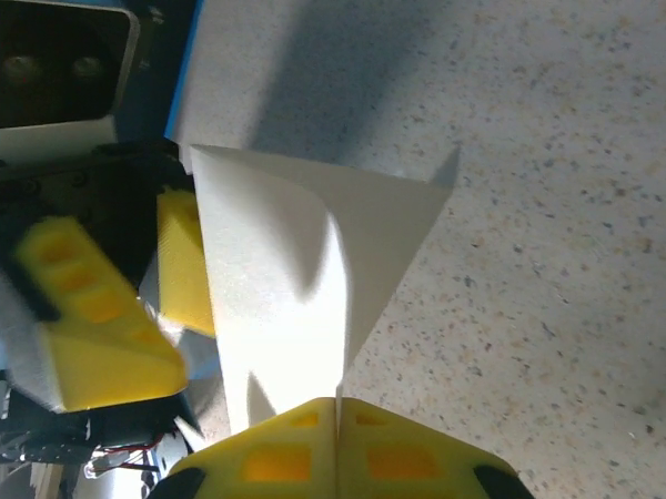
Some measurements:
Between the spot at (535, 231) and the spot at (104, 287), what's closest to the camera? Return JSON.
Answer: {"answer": "spot at (104, 287)"}
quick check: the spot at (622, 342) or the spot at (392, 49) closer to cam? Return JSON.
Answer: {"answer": "spot at (622, 342)"}
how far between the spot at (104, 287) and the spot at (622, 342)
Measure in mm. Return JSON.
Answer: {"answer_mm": 164}
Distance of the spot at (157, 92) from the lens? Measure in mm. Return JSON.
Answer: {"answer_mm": 626}
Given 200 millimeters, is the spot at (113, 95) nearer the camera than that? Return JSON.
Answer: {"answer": true}
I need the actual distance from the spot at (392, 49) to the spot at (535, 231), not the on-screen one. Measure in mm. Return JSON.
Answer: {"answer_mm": 144}
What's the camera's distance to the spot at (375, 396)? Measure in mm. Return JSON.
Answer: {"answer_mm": 226}
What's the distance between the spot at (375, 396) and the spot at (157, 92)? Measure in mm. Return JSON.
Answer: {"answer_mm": 573}
